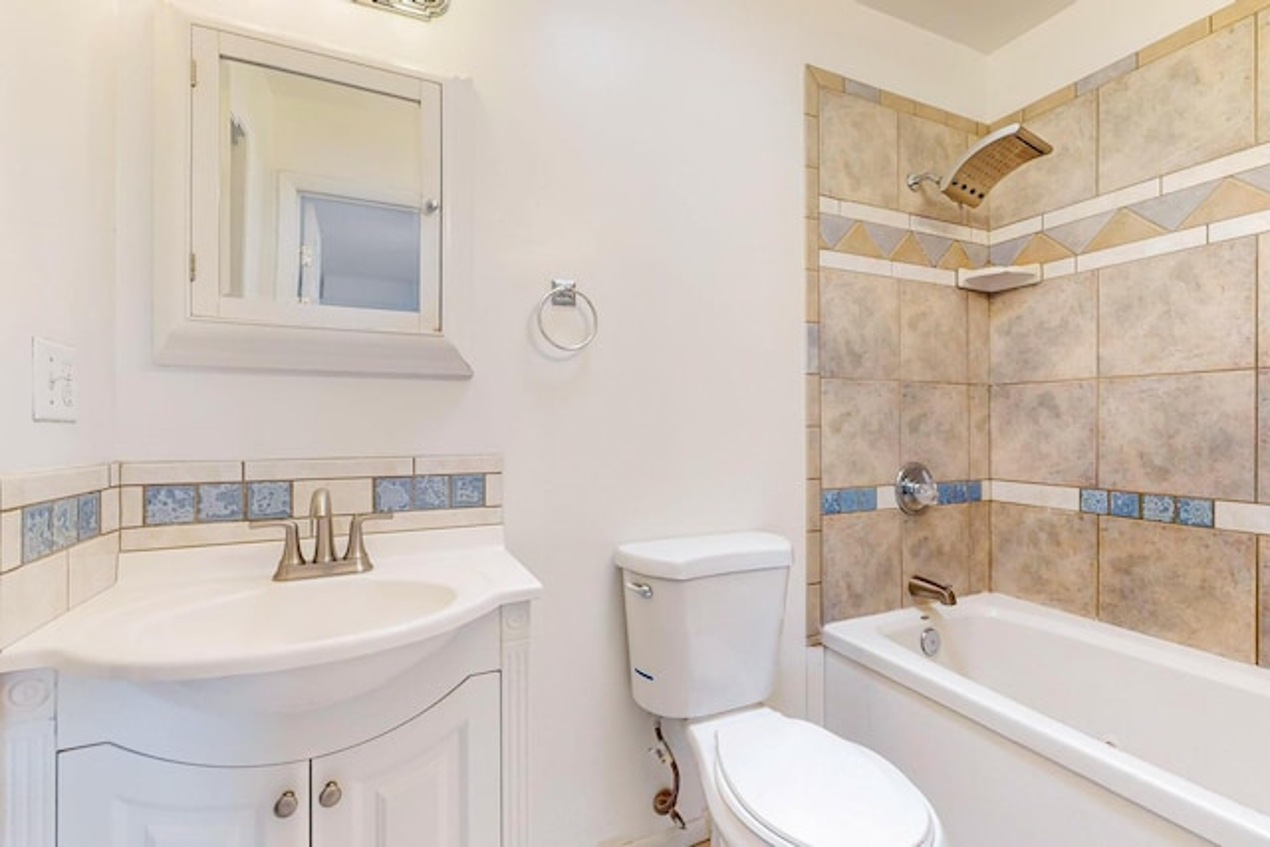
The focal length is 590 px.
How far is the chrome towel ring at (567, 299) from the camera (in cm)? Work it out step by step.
Edges: (565, 279), (566, 353)
Real span ~ 17.8 cm
Span in the image = sqrt((566 - 565)**2 + (353 - 279)**2) = 74 px
Depth = focal length * real span / span in the image = 590 * 17.8 / 74 = 141.9 cm
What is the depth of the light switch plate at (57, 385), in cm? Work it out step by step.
Edges: (54, 341), (55, 422)
Real span ~ 12.2 cm
Span in the image = sqrt((55 - 54)**2 + (422 - 341)**2) = 81 px
Depth = focal length * real span / span in the image = 590 * 12.2 / 81 = 88.9 cm
